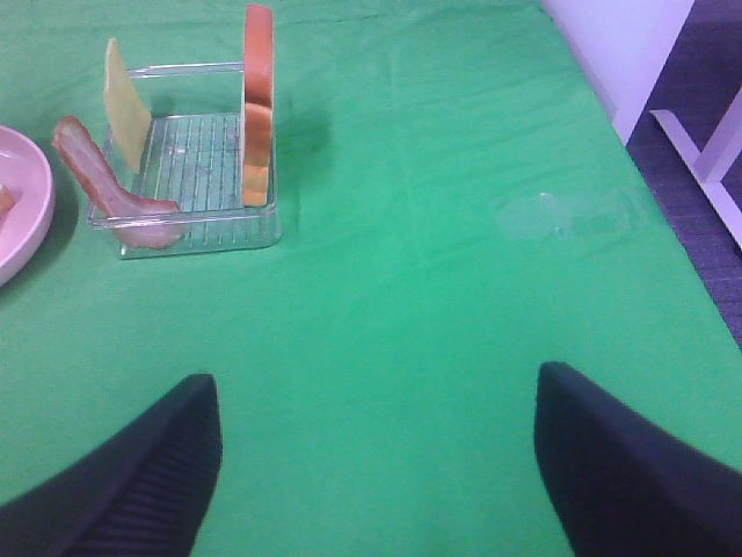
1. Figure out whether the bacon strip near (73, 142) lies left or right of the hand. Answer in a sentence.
For the bacon strip near (73, 142), it's left.
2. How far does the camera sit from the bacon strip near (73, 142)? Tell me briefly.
15.7 in.
